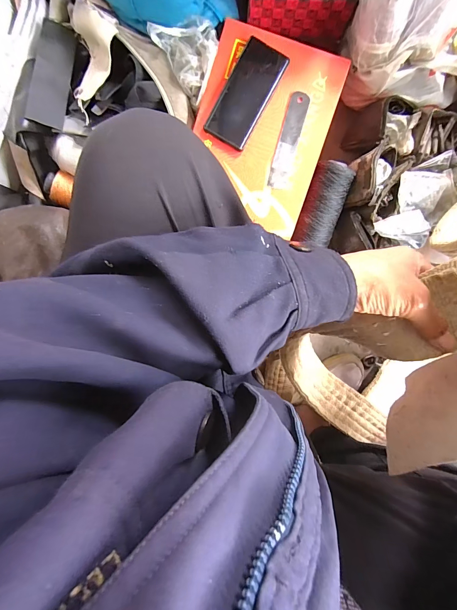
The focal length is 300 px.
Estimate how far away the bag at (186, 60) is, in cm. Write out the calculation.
Edge pixels: (147, 24), (197, 108)
True span across the line of sight ≈ 15.2 cm
Span in the image = √((197 − 147)² + (108 − 24)²) = 98 px
Distance from the camera = focal length × true span / span in the image = 300 × 15.2 / 98 = 46.5 cm
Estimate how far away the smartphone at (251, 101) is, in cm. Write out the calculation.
Edge pixels: (271, 47), (220, 141)
True span across the line of sight ≈ 17.2 cm
Span in the image = √((271 − 220)² + (141 − 47)²) = 107 px
Distance from the camera = focal length × true span / span in the image = 300 × 17.2 / 107 = 48.2 cm
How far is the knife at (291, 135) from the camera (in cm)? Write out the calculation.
Edge pixels: (300, 91), (277, 189)
True span across the line of sight ≈ 16.7 cm
Span in the image = √((300 − 277)² + (189 − 91)²) = 101 px
Distance from the camera = focal length × true span / span in the image = 300 × 16.7 / 101 = 49.6 cm
